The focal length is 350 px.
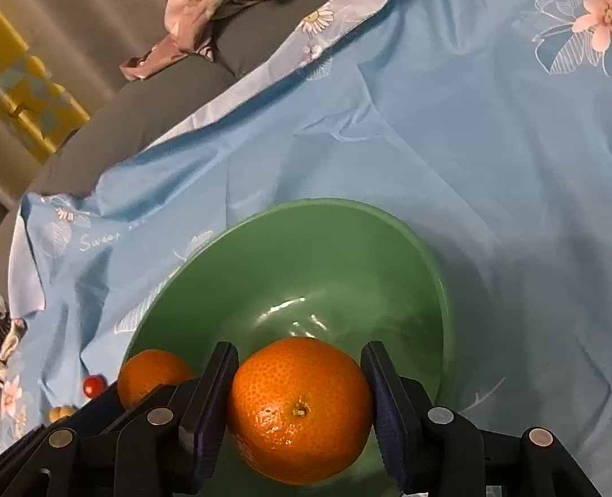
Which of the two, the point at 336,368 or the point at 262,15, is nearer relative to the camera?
the point at 336,368

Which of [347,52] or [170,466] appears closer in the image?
[170,466]

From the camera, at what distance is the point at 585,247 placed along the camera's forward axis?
6.84 inches

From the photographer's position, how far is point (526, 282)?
0.612 feet

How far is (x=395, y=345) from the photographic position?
0.202 meters

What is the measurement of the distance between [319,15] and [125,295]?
1.576 feet

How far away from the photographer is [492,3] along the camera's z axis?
351 millimetres

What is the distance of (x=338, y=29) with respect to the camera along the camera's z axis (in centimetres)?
42.6

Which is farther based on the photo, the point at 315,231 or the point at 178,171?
the point at 178,171

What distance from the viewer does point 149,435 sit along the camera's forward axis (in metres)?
0.065

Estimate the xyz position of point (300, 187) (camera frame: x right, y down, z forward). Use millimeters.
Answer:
(-5, -62, 355)

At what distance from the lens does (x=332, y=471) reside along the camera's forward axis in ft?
0.271

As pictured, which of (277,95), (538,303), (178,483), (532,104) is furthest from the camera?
(277,95)

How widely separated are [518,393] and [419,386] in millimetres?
108

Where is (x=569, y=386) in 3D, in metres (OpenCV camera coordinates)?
(0.140, 0.071, 0.135)

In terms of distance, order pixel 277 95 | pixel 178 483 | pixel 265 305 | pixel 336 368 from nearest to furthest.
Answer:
pixel 178 483, pixel 336 368, pixel 265 305, pixel 277 95

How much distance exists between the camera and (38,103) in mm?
756

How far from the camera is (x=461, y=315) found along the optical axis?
199 millimetres

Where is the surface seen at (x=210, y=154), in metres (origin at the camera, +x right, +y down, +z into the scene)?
(-0.158, -0.158, 0.554)

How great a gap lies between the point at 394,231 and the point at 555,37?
383mm

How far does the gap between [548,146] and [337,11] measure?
0.346 meters

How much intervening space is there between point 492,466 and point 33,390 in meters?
0.651

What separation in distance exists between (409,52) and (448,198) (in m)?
0.267
